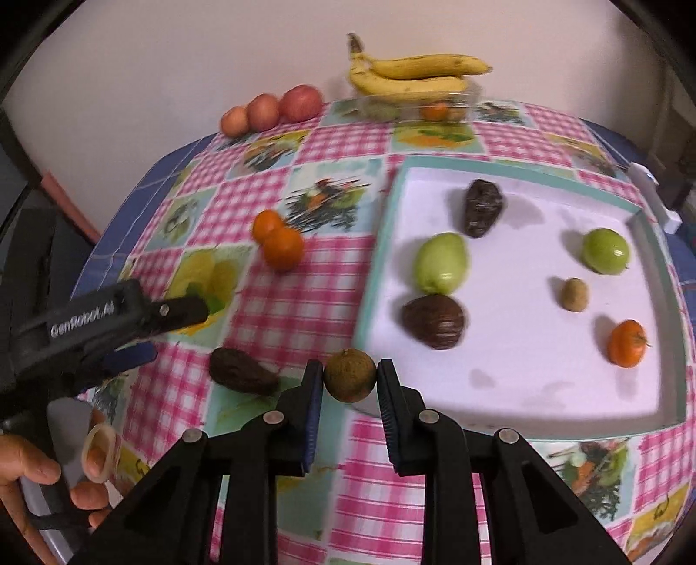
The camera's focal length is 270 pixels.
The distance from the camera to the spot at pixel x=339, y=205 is 26.0 cm.
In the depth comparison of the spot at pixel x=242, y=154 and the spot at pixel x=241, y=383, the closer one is the spot at pixel x=241, y=383.
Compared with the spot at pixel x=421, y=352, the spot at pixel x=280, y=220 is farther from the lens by 6.6 cm.
